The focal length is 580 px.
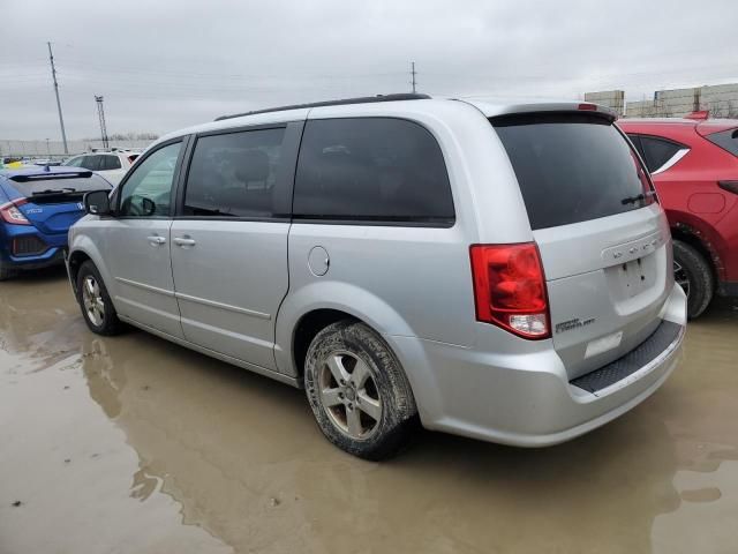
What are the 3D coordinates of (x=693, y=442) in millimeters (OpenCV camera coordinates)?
(1651, 842, 2955)

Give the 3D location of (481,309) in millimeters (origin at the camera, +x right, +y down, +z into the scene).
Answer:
(440, 129, 2275)

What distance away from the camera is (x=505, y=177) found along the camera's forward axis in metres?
2.34

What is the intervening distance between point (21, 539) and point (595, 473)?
2601 mm

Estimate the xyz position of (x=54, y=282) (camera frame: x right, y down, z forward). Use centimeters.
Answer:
(-418, 7, 772)

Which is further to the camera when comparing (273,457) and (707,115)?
(707,115)

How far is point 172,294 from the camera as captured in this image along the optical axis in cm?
393

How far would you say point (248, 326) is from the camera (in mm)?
3354

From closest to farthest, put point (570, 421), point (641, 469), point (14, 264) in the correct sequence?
point (570, 421)
point (641, 469)
point (14, 264)

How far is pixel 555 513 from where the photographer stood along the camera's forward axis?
250cm

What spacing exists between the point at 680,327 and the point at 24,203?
738 cm

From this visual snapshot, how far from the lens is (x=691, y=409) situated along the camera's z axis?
3295 millimetres

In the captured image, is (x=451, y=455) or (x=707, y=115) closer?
(x=451, y=455)

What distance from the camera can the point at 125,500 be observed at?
276 centimetres

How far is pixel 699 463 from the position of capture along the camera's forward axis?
277 centimetres

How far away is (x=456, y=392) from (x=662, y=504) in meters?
1.02

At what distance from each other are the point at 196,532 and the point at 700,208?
13.2 ft

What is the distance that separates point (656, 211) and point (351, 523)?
7.17 ft

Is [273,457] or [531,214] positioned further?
[273,457]

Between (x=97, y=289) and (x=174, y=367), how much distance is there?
49.2 inches

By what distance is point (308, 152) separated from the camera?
3.04 m

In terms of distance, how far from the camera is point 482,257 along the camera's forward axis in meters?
2.26

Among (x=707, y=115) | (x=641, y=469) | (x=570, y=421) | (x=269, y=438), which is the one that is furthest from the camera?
(x=707, y=115)
